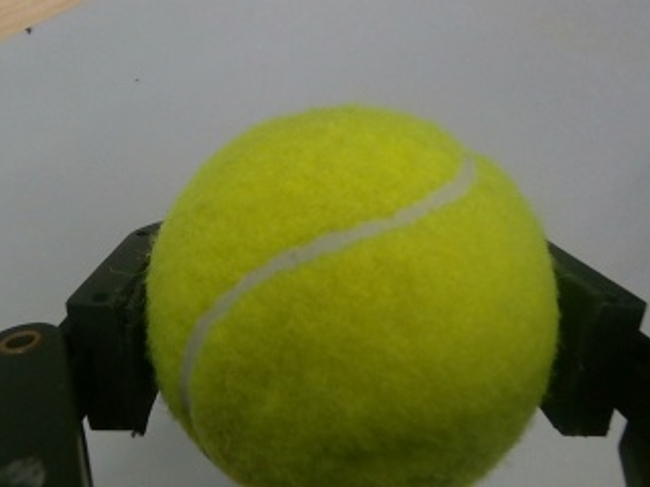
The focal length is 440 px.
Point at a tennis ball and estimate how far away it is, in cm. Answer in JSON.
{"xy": [350, 305], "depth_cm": 5.5}
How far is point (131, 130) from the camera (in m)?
0.205
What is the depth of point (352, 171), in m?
0.060
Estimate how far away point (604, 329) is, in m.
0.073
